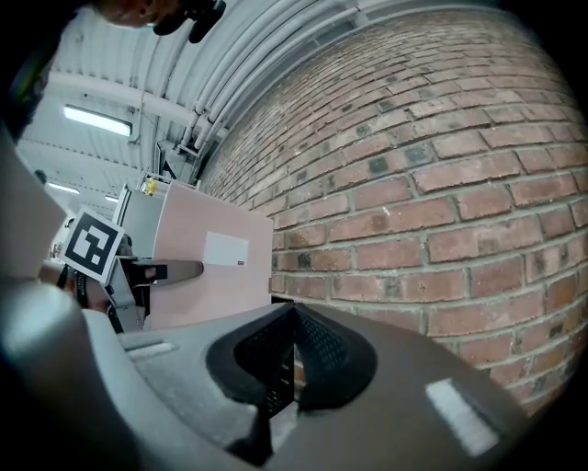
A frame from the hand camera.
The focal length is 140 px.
The folder at (207,267) sits 21.1cm from the camera.
Comparing the spot at pixel (368,186) with the spot at pixel (318,332), the object at greater depth is the spot at pixel (368,186).
The distance from the camera to the spot at pixel (322,193) is 32.7cm.
